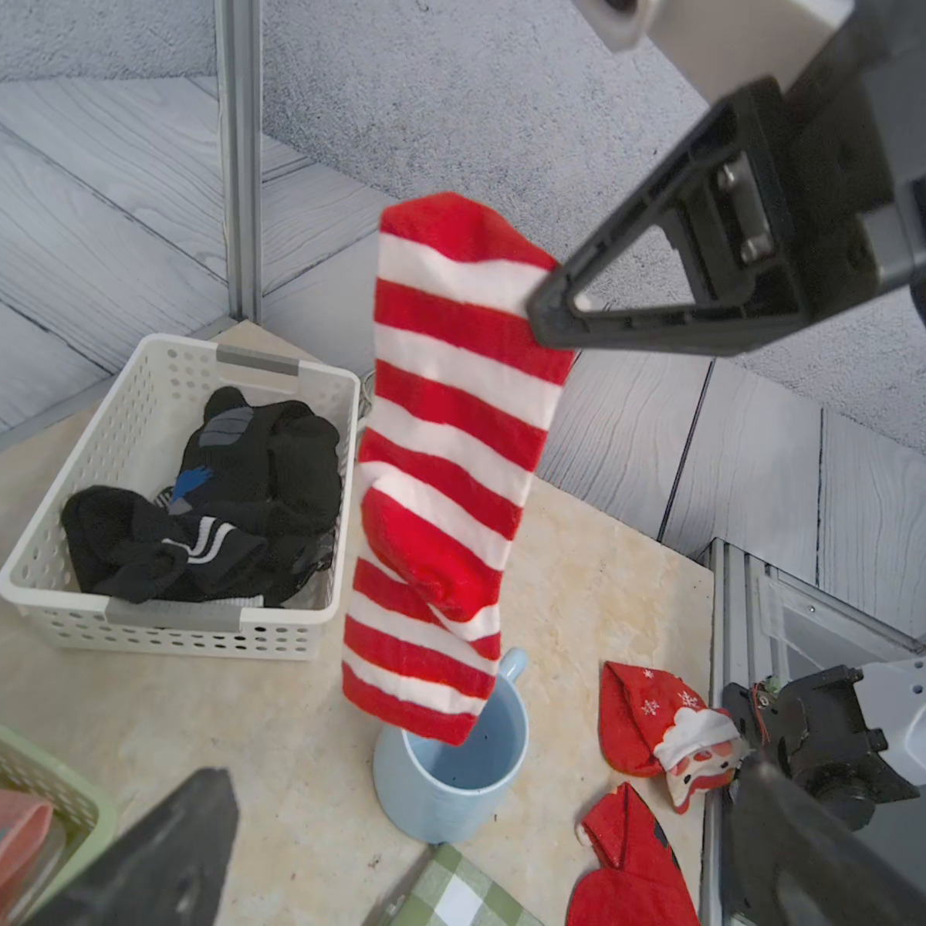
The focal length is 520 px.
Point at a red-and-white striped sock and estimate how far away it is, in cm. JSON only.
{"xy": [469, 383], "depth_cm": 18.6}
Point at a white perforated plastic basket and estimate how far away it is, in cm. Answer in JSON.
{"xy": [130, 448], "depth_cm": 48.1}
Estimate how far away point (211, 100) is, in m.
0.573
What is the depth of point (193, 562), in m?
0.359
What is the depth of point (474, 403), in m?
0.188
